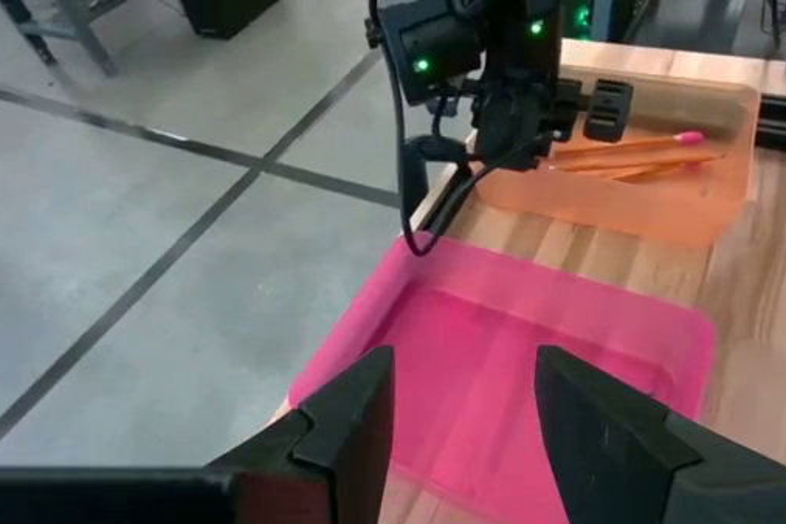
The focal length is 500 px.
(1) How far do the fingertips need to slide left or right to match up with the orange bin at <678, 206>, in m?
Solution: 0.21 m to the right
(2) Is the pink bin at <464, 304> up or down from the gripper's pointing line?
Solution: Down
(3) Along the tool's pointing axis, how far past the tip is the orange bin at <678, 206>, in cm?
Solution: About 35 cm
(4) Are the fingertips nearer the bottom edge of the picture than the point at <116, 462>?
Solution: No
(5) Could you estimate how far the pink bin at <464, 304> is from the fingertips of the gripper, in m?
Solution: About 0.36 m
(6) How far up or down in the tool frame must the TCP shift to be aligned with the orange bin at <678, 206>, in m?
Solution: 0.03 m down
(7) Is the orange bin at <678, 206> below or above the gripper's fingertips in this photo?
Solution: Above
